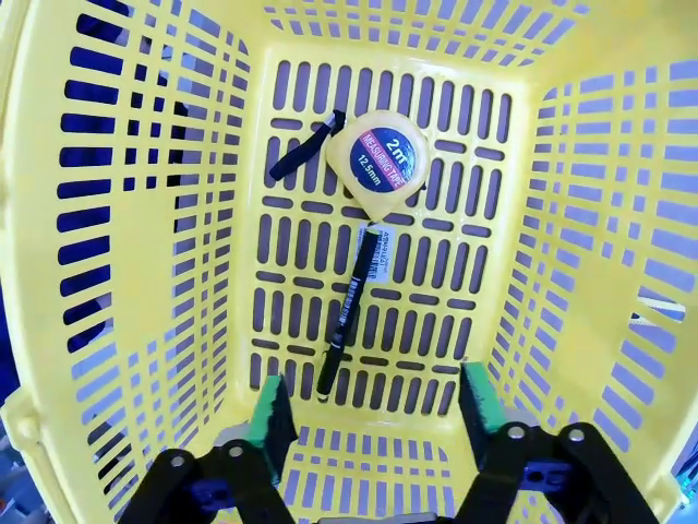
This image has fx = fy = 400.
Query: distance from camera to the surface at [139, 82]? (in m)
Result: About 0.135 m.
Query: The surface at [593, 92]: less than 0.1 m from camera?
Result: No.
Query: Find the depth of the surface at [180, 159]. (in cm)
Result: About 18.3 cm.
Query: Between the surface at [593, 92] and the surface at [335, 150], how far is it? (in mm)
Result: About 155 mm.
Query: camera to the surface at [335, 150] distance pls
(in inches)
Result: About 9.2 in.
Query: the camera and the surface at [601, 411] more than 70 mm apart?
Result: Yes.
